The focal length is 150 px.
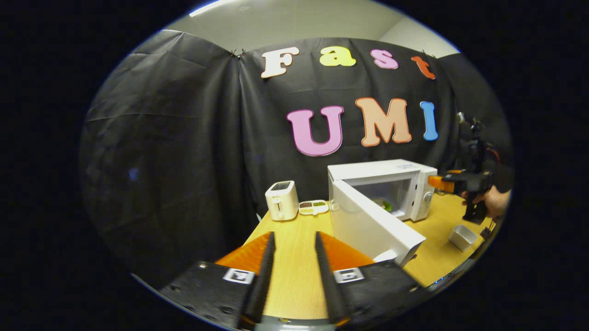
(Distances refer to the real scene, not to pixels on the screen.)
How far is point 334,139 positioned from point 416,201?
0.537m

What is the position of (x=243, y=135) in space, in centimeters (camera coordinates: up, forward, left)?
(21.9, 79.6, 29.3)

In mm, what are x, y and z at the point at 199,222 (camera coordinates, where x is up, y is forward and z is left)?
(-272, 513, 420)

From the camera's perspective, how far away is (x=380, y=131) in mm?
686

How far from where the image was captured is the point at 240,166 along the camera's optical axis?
2.565 feet

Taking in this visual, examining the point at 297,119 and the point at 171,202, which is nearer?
the point at 171,202

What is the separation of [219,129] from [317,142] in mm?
528

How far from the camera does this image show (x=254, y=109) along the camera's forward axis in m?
0.778

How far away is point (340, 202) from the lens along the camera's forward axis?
375 millimetres

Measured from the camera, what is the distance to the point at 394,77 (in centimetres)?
58.9

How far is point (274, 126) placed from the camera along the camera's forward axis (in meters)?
0.793

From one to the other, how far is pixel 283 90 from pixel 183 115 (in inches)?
22.25

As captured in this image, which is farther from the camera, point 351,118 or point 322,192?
point 322,192

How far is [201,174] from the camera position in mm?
562

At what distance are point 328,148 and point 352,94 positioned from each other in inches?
15.25

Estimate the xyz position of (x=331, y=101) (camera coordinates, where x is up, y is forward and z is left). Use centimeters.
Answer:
(42.2, 71.6, -20.6)

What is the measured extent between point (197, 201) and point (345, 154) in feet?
2.566

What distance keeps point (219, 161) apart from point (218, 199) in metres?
0.215

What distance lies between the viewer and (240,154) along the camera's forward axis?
2.585 feet

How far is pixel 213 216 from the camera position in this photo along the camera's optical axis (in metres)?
0.587
